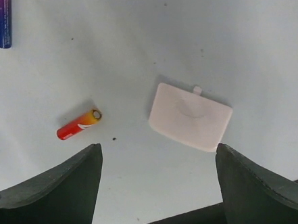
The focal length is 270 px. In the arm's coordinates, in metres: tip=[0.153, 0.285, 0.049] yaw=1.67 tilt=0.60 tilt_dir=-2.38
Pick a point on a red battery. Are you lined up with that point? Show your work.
Red battery: pixel (79, 124)
Where the gripper would land, going straight down: (179, 125)
Gap right in the picture ~ -0.075 m
Gap up in the picture ~ -0.008 m
Picture right, in the arm's axes = (cos(yaw), sin(yaw)) = (cos(1.67), sin(1.67)) = (-0.099, 0.995)
Picture up, in the arm's axes = (-sin(yaw), cos(yaw)) = (-0.995, -0.099)
Move = gap right * picture right + gap up * picture up = -0.075 * (-0.099, 0.995) + (-0.008) * (-0.995, -0.099) = (0.015, -0.074) m
Target = tip + move = (0.153, 0.285) + (0.015, -0.074) = (0.168, 0.211) m
Length of the move = sqrt(0.015**2 + (-0.074)**2) = 0.076 m
Lined up (within 0.02 m)? 0.076 >= 0.02, so no
